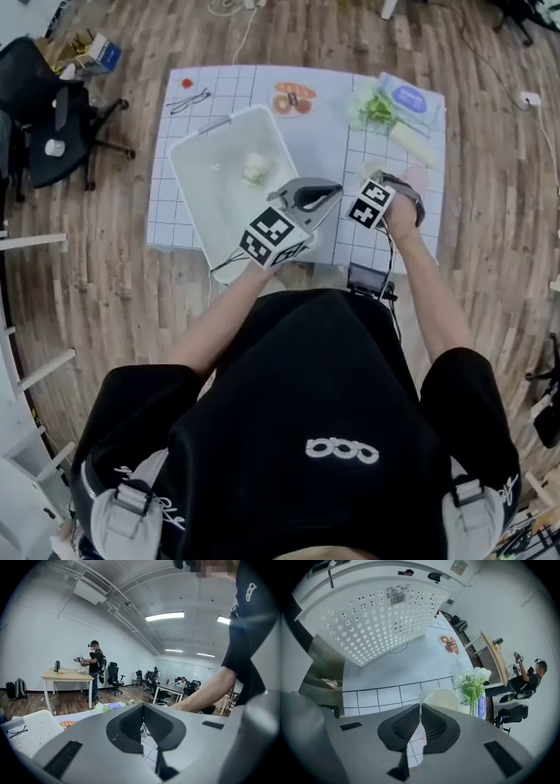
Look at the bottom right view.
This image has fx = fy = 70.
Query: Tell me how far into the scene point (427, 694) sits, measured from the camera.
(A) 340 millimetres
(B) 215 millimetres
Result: B
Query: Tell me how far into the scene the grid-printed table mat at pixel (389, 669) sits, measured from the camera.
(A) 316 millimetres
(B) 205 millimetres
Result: B
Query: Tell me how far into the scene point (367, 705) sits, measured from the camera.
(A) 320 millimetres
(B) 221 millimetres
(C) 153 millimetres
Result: C
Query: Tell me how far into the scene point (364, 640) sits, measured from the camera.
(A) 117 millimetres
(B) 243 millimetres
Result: A
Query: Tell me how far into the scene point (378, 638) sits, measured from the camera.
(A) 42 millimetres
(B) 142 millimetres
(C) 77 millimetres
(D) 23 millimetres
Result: B
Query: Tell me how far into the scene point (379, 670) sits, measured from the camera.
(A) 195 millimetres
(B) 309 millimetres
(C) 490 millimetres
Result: A
